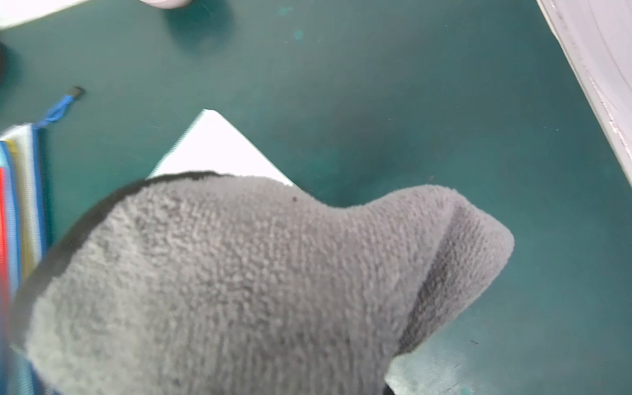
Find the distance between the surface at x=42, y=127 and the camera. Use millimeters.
394 mm
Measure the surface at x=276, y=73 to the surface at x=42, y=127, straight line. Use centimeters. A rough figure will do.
36 cm
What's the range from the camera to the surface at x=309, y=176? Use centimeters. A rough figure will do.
34 cm
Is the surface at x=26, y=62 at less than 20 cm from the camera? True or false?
false
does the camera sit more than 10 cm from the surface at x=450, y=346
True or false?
true
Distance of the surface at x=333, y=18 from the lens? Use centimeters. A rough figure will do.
37 cm
